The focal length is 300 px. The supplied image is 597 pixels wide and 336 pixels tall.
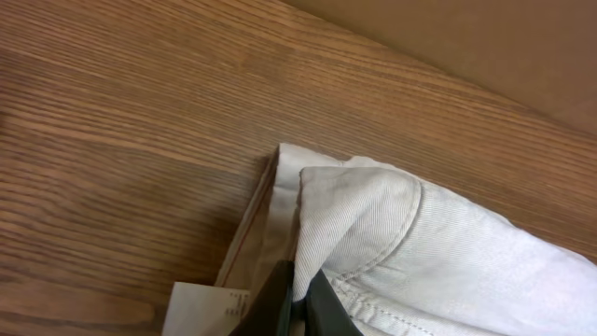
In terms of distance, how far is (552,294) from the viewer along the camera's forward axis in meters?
0.237

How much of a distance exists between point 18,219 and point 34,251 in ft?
0.069

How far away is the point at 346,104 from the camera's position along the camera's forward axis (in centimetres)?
25.9

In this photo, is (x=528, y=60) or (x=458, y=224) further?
(x=528, y=60)

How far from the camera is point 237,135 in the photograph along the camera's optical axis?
0.731ft

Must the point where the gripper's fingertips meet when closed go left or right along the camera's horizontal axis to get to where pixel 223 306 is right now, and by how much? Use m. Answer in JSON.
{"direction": "left", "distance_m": 0.045}

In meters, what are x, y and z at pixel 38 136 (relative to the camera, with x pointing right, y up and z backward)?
(-0.162, 0.020, -0.186)

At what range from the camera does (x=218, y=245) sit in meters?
0.196

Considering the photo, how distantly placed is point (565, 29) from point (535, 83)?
0.064 meters

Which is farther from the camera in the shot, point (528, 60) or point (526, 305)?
point (528, 60)

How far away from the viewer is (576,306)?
0.789 feet

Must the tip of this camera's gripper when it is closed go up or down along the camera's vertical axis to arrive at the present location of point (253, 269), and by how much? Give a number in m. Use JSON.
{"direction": "down", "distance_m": 0.030}

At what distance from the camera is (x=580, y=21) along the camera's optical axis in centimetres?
22.6

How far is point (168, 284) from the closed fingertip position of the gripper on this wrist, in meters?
0.121

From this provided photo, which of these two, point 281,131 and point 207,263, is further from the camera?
point 281,131

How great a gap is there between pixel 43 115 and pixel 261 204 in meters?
0.150

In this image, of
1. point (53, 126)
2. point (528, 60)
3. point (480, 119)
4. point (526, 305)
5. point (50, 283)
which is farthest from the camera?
point (480, 119)

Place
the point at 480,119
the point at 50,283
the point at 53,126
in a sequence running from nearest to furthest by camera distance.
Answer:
the point at 50,283, the point at 53,126, the point at 480,119

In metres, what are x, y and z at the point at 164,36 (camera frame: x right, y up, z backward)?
(-0.103, 0.101, -0.231)

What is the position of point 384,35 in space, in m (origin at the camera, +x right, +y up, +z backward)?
(0.080, 0.124, -0.282)

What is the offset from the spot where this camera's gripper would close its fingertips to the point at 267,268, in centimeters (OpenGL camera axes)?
(-1.9, -3.0, -9.8)

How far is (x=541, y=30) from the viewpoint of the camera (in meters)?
0.239

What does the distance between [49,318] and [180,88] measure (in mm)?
159

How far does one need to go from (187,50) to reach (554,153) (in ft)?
1.215

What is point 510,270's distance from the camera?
0.222 m

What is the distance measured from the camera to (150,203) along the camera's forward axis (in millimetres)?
192

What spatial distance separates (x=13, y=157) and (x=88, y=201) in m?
0.050
